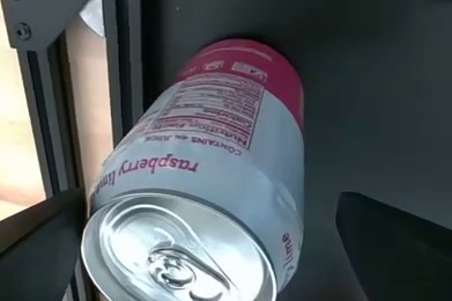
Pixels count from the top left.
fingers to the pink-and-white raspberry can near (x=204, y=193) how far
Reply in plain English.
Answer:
Distance from the fingertips to the pink-and-white raspberry can near (x=204, y=193): 2.3cm.
